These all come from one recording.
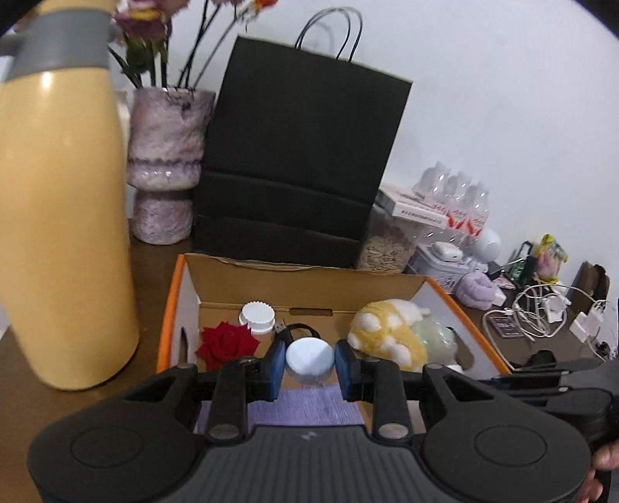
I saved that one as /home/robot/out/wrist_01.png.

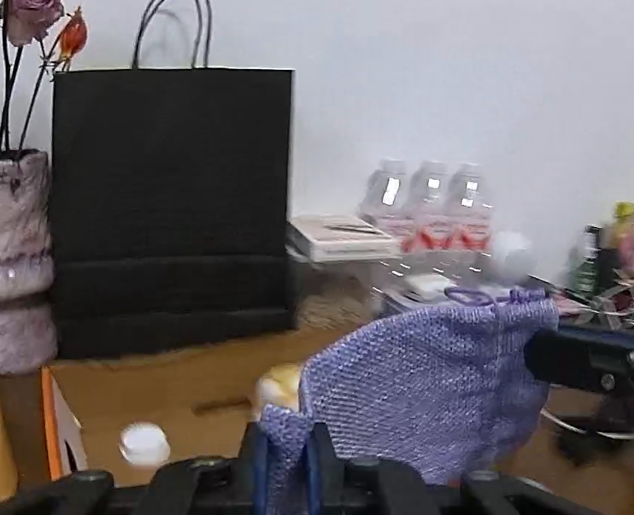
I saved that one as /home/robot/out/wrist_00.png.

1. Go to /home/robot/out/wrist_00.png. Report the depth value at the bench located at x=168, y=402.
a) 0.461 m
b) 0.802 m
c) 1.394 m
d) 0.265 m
a
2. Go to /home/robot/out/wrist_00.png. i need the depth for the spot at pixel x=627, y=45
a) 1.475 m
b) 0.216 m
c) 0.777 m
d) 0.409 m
c
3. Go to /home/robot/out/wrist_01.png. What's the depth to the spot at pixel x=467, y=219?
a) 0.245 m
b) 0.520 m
b
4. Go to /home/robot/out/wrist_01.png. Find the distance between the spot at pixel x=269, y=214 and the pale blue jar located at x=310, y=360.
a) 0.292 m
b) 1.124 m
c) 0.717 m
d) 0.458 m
a
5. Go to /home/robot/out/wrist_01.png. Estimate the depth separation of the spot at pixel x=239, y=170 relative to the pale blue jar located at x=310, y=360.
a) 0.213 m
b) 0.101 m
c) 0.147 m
a
